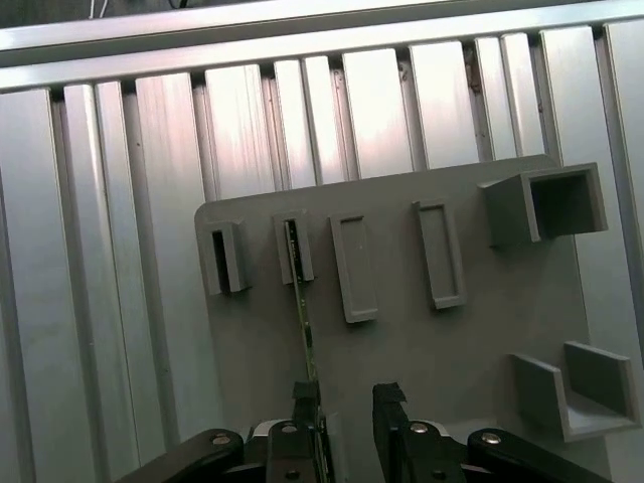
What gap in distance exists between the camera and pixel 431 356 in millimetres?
217

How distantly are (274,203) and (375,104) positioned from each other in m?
0.083

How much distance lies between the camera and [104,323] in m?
0.219

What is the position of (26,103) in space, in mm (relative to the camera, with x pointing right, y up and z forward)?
(-165, 81, 221)

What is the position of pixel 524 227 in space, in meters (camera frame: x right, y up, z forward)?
(0.096, 0.009, 0.186)

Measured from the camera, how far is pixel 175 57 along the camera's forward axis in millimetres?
225

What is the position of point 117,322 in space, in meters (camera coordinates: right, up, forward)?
(-0.113, -0.042, 0.220)

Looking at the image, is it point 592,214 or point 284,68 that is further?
point 284,68

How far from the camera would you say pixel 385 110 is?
0.229 m

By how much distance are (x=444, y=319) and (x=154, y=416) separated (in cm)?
16.8

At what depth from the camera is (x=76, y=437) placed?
21.6cm

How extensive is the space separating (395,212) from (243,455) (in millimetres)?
148

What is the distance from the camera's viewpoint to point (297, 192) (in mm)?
217

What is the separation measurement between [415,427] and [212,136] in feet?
0.616

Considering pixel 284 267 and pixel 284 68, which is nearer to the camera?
pixel 284 267

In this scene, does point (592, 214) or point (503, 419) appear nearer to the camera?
point (592, 214)

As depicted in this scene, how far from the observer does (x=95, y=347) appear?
0.219 m

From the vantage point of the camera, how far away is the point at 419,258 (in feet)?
0.713

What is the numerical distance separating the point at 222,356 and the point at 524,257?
0.574 ft

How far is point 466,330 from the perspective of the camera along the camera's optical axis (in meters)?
0.218

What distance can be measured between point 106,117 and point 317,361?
181 mm
